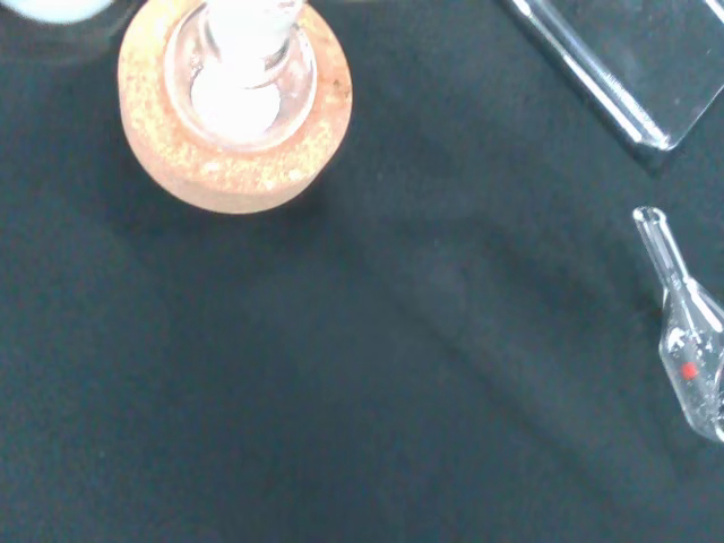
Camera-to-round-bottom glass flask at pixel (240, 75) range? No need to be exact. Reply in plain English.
Roughly 224 millimeters.

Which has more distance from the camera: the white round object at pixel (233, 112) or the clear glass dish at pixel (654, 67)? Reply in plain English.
The clear glass dish sits farther back.

